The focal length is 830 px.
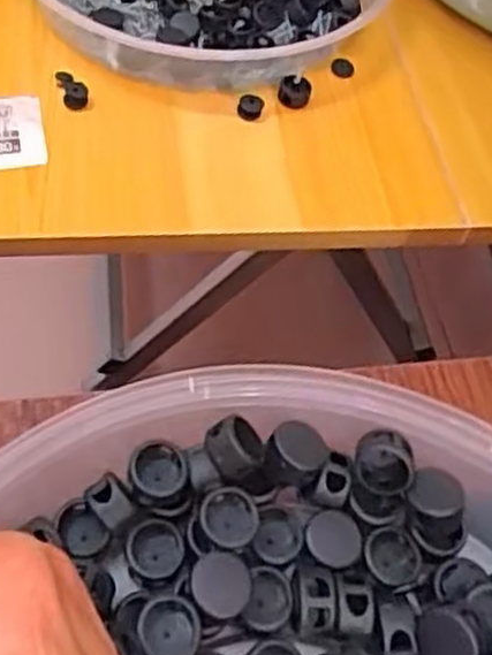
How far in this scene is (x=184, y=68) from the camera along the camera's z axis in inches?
16.44

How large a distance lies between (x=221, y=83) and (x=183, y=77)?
0.020 metres

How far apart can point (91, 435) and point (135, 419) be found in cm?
1.4

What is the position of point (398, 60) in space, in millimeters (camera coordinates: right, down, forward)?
(87, -153, 464)

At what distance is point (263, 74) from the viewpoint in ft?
1.404

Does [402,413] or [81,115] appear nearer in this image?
[402,413]

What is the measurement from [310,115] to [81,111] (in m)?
0.121

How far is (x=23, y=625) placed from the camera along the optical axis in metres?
0.131

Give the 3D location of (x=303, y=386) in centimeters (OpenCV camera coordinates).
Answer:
(1.6, 1.6, 25.3)

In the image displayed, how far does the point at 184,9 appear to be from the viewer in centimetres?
44.3

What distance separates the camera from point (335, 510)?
0.261m

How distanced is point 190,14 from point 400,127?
0.133 m

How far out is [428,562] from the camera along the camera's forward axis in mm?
264

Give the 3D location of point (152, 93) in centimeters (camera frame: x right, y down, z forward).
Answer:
(-5.0, -12.4, 42.7)

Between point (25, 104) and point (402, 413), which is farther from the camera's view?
point (25, 104)

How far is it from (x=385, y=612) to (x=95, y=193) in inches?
10.91

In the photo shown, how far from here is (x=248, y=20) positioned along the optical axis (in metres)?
0.450

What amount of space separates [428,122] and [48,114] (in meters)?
0.214

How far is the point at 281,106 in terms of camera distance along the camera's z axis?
1.415 feet

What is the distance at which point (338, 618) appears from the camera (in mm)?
242
